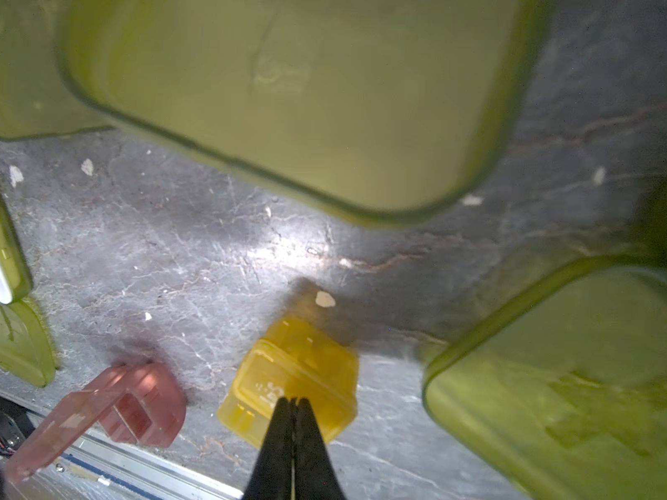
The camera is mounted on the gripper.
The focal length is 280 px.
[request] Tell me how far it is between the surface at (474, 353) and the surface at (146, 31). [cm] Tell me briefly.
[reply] The distance separating the surface at (474, 353) and the surface at (146, 31) is roughly 14.7 cm.
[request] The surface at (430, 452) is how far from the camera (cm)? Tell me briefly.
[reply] The surface at (430, 452) sits 12.9 cm from the camera.
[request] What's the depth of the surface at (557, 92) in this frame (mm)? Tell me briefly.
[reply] From the viewpoint of this photo, the surface at (557, 92) is 72 mm away.
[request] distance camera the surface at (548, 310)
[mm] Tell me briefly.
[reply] In this image, the depth of the surface at (548, 310) is roughly 93 mm.
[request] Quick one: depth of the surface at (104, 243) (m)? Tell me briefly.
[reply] Relative to the camera, the surface at (104, 243) sits at a depth of 0.123 m.
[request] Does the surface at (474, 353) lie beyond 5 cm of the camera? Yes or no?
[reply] yes
